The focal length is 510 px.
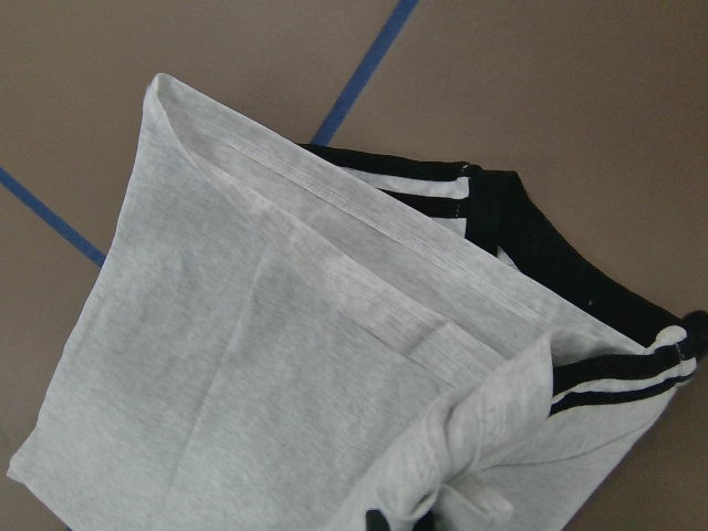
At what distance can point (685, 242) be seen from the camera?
0.850ft

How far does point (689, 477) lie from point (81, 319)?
0.383 m

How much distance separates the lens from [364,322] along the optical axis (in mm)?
307

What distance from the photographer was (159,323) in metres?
0.344

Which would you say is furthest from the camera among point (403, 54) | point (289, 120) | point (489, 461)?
point (289, 120)

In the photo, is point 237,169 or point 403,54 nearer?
point 403,54

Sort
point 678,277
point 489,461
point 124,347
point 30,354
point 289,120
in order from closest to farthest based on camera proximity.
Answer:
point 489,461, point 678,277, point 289,120, point 124,347, point 30,354

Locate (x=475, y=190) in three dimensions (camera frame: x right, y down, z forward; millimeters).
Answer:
(67, -41, 286)

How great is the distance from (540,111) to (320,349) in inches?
7.33

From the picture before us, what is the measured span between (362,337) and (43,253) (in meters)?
0.247

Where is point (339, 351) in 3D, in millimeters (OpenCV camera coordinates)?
(-10, 54, 313)

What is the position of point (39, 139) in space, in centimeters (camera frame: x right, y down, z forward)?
(-22.7, -8.9, 36.7)

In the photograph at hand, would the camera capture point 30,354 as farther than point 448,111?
Yes

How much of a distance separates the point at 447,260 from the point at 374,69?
0.119 m

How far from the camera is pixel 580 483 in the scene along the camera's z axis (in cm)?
26.4

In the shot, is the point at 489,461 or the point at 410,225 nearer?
the point at 489,461

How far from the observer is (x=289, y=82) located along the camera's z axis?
31.2cm

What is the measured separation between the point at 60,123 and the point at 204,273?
0.509ft

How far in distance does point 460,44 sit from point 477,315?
0.152 meters

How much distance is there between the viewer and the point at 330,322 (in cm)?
31.3

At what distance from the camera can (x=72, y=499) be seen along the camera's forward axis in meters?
0.377

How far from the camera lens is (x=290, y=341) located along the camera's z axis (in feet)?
1.057

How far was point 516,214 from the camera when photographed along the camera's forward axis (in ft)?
0.921
